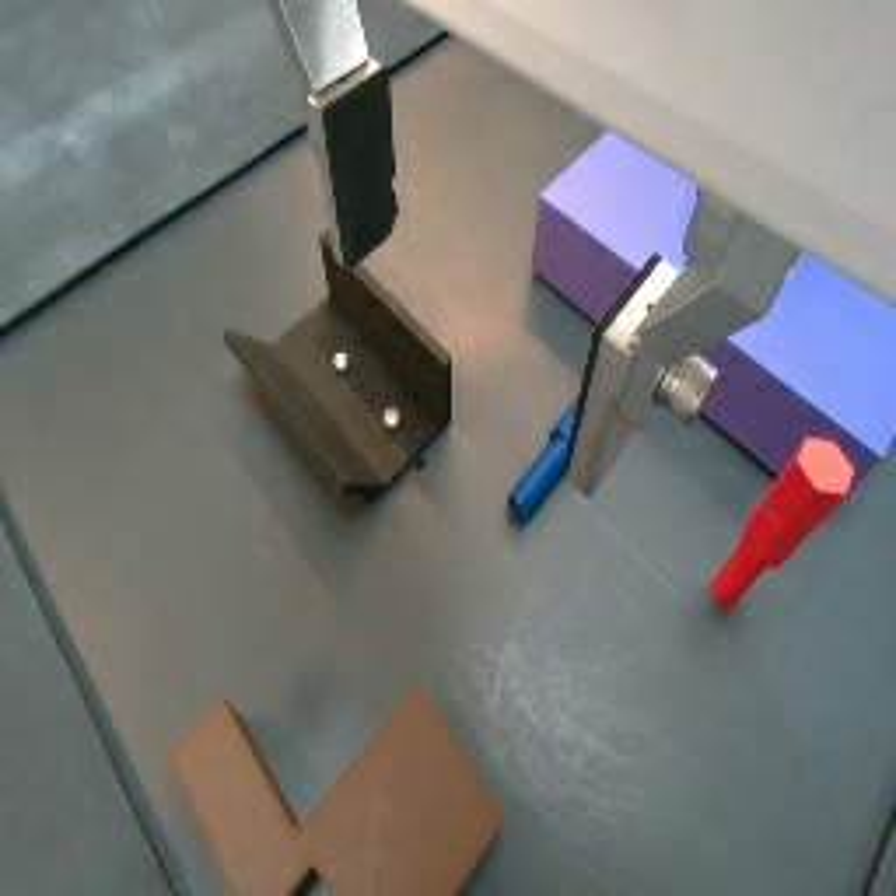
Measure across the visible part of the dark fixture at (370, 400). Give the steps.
Real size ≈ 11.8 cm
Edges: (299, 320), (417, 453)
Apparent size = sqrt((417 - 299)^2 + (453 - 320)^2) = 178 px
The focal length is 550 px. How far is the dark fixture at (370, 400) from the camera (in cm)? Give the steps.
Distance from the camera = focal length * real size / apparent size = 550 * 11.8 / 178 = 36.5 cm
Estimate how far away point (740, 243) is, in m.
0.088
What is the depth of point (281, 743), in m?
0.276
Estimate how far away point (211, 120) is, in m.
0.449
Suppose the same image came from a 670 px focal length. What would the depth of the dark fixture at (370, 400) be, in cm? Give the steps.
Distance from the camera = focal length * real size / apparent size = 670 * 11.8 / 178 = 44.4 cm
